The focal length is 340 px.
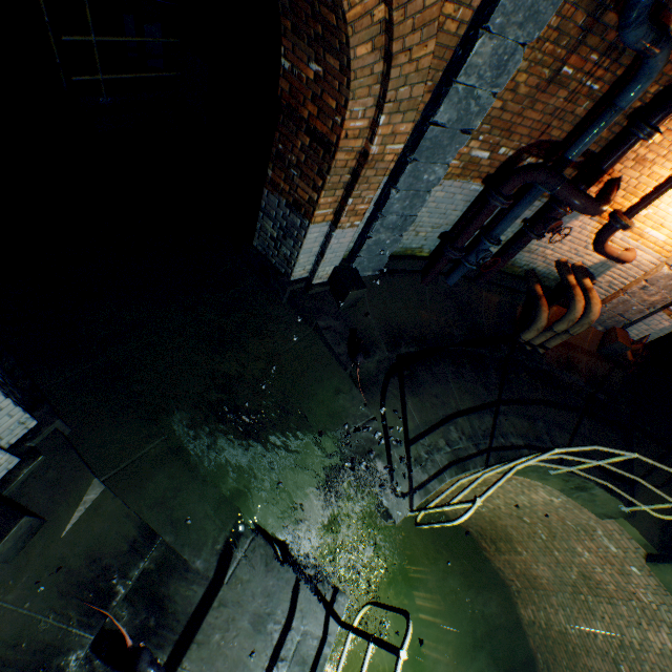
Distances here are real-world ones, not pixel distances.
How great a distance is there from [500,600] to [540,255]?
9560 mm

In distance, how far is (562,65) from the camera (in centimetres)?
354

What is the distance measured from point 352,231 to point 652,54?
3.36m

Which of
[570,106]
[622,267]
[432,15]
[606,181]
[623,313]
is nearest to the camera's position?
[432,15]

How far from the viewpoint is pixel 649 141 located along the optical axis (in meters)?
4.04

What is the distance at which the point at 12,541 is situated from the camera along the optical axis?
2.51m

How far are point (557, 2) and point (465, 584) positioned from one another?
13.5m

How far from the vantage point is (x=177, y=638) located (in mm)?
2967

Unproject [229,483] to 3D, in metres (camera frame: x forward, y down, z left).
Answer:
(3.90, 1.71, 1.24)

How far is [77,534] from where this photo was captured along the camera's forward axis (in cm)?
296

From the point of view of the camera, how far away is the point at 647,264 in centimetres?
599

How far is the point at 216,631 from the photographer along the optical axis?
3.08 m

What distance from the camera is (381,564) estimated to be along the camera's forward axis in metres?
13.7

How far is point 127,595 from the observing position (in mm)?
2996

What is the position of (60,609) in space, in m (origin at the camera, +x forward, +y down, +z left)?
(2.73, 2.22, 2.24)

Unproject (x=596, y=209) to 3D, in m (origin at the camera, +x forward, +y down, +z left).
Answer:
(4.03, -1.52, -3.13)

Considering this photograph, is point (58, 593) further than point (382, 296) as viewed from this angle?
No

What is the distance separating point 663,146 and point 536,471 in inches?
199

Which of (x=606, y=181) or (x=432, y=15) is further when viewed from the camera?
(x=606, y=181)

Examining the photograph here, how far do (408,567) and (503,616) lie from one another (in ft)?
14.6

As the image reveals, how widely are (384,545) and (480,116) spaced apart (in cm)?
1496

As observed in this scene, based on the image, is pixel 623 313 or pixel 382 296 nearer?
pixel 382 296

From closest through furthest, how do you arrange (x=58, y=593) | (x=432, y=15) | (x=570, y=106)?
1. (x=432, y=15)
2. (x=58, y=593)
3. (x=570, y=106)
